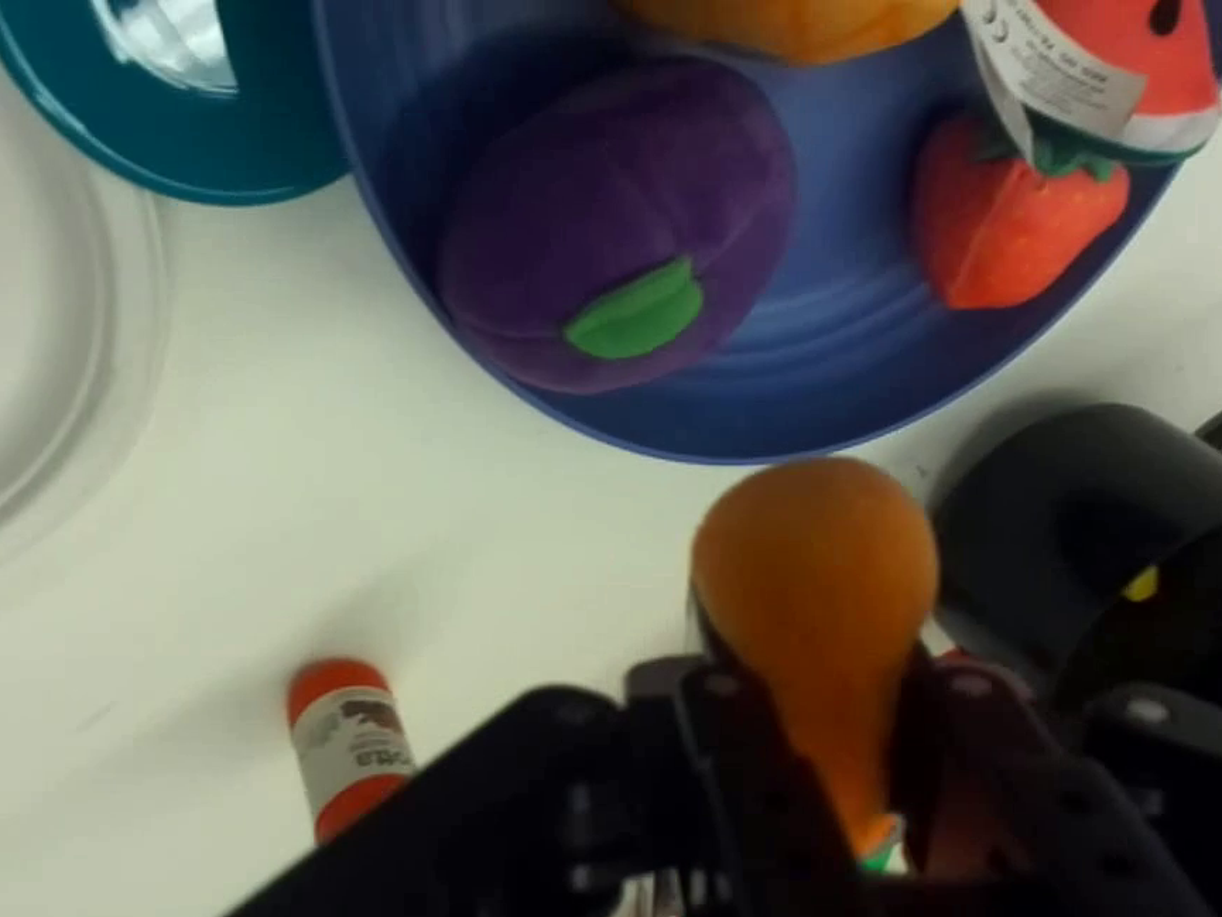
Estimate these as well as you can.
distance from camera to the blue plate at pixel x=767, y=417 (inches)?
It's about 12.3 in away.

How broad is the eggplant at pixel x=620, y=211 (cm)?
roughly 8.2 cm

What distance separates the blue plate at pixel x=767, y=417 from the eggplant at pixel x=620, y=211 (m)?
Roughly 0.116 m in a straight line.

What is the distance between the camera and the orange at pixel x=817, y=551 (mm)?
Close to 140 mm.

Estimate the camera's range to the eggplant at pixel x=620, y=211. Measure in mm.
Roughly 212 mm.

